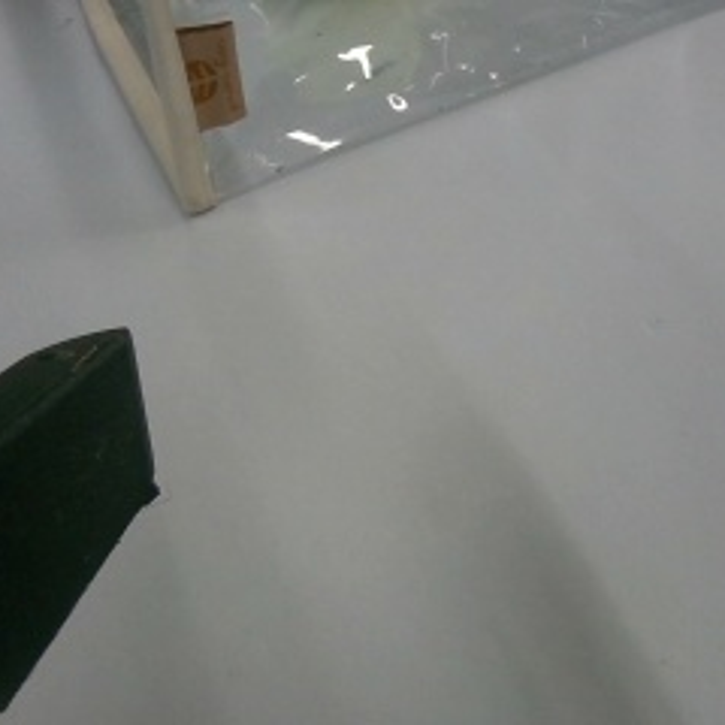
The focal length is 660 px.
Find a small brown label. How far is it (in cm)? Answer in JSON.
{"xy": [209, 77], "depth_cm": 19.5}
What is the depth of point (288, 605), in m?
0.159
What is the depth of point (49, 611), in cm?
6.7
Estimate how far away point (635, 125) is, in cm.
23.7
